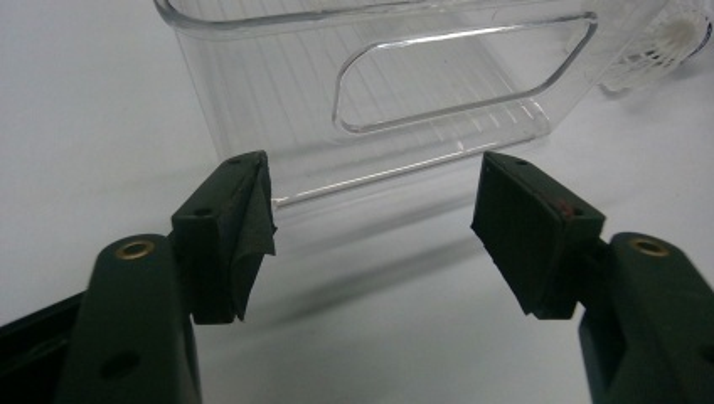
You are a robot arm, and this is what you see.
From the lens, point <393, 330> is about 126 mm away.
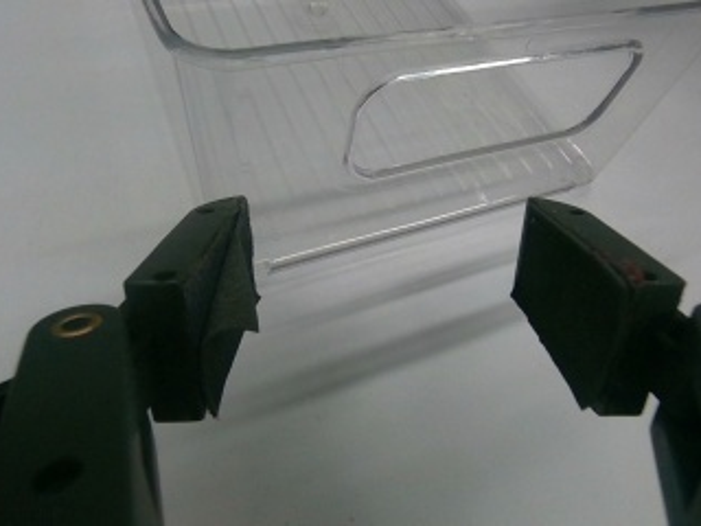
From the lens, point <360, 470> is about 126 mm away.
